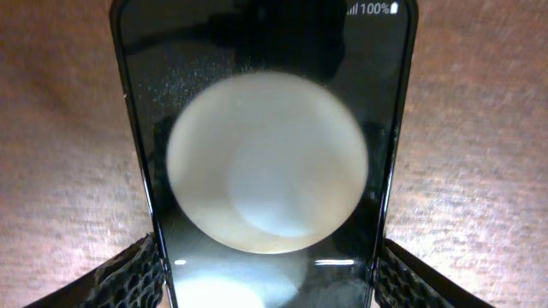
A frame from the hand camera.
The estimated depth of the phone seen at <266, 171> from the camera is 0.073 m.
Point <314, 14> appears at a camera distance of 0.065 m.
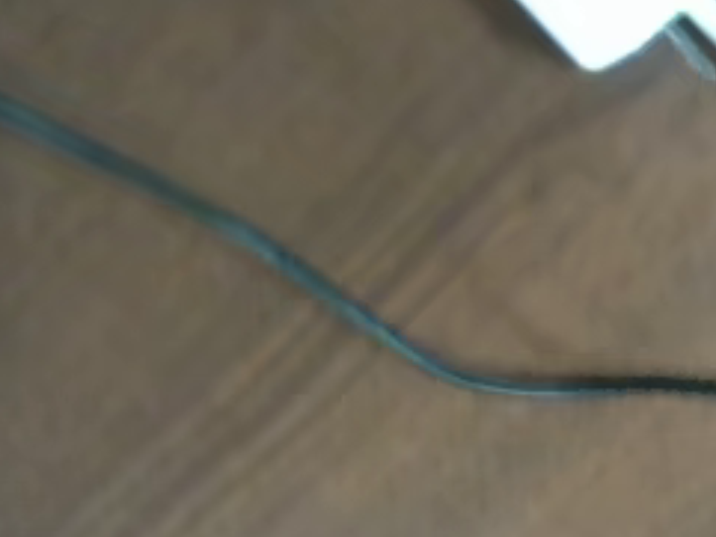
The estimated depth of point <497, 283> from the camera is 0.280 m.
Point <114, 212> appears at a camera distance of 0.307 m.
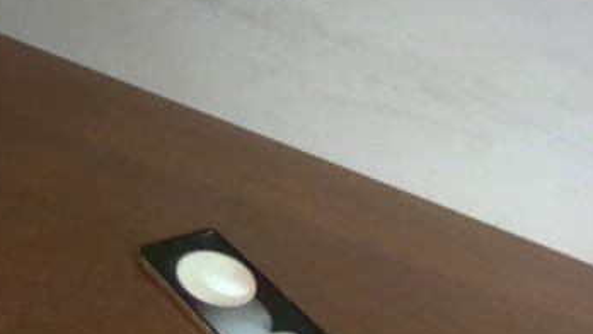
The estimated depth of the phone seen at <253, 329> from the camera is 0.350 m.
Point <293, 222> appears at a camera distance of 0.495 m.
